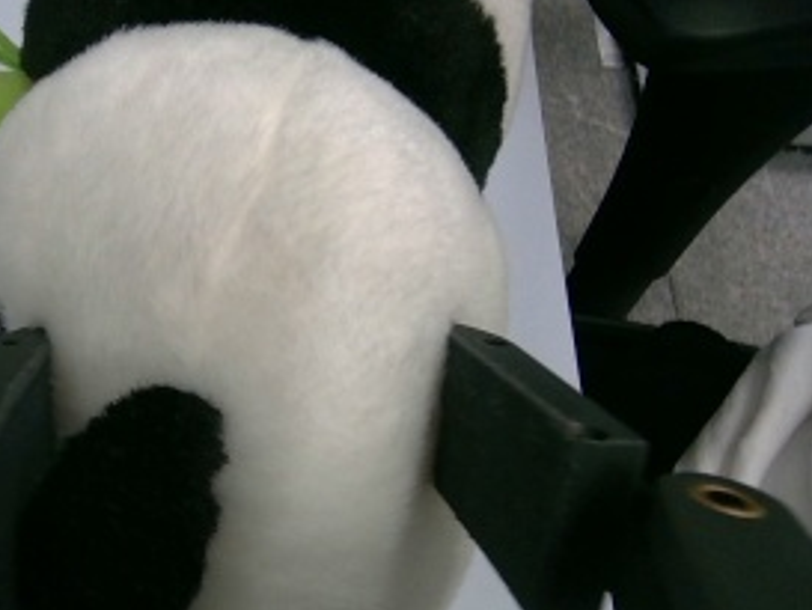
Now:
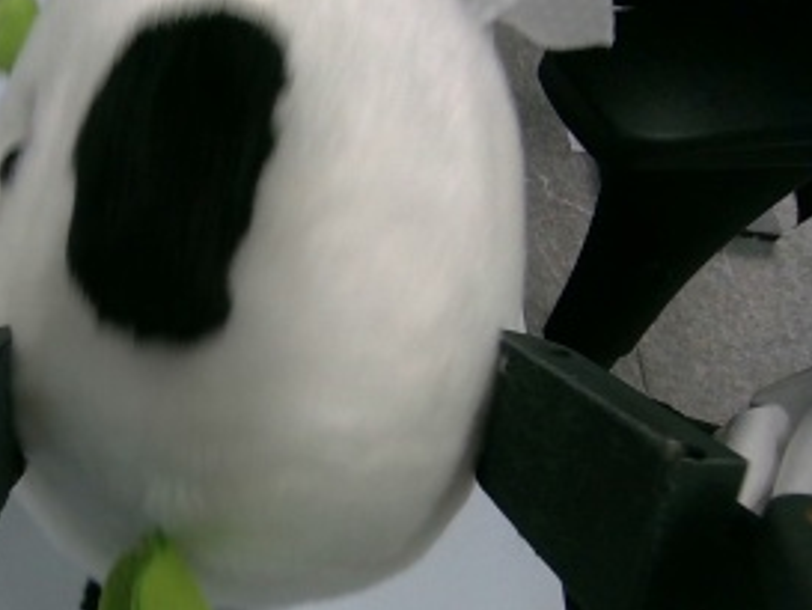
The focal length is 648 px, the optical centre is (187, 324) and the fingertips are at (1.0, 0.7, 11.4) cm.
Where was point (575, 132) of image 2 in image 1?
[616, 36]
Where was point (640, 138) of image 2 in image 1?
[690, 36]
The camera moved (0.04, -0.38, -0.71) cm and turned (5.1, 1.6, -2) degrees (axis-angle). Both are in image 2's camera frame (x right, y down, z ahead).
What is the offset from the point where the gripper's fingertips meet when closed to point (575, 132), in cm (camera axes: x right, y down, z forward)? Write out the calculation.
Match in image 1: (616, 36)
Lens distortion: small, but the parallax is too slight for a reliable depth
Estimated depth ≈ 29.4 cm
Right of the camera ≈ 17.8 cm
Down from the camera ≈ -8.8 cm
Offset = (right, down, depth) - fingertips = (17.8, -8.8, 29.4) - (1.0, 0.7, 11.4) = (16.8, -9.5, 18.0) cm
Would closing now pinch that exact spot? no
